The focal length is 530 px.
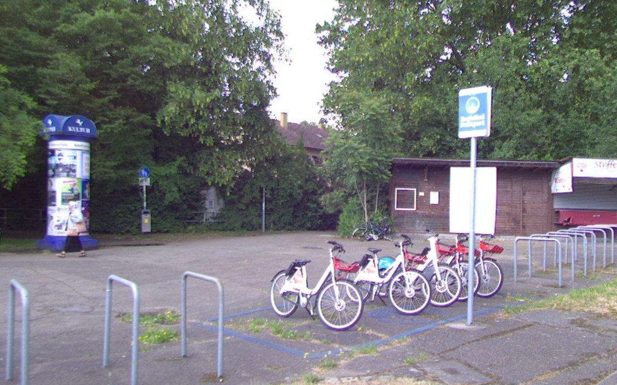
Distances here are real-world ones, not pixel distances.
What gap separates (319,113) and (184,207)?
334 inches

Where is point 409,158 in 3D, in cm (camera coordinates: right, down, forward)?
(357, -116, 1869)

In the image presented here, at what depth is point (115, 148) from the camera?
67.5 feet

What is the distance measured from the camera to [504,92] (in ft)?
74.9

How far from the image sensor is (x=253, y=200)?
26966 millimetres

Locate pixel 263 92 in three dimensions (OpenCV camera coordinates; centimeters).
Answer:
(-209, -445, 2486)

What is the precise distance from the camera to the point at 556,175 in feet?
62.9

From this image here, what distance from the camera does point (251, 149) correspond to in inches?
996

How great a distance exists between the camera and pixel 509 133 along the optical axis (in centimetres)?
2077

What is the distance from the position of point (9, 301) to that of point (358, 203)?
13.8 metres

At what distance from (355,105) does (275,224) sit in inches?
430

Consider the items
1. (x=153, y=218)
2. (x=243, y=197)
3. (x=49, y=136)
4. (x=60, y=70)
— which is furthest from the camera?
(x=243, y=197)

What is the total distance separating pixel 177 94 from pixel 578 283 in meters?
17.0

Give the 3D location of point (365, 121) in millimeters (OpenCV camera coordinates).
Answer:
(1952, -2323, 18122)

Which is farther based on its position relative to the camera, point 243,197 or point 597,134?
point 243,197

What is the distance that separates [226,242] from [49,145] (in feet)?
21.8

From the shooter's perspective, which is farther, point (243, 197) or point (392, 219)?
point (243, 197)

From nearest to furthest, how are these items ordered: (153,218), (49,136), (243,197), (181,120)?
(49,136)
(181,120)
(153,218)
(243,197)

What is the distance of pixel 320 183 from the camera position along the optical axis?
3016 centimetres

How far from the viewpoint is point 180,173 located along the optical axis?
25.0 meters

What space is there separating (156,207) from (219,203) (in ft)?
13.2

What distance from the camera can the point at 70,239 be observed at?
14910mm
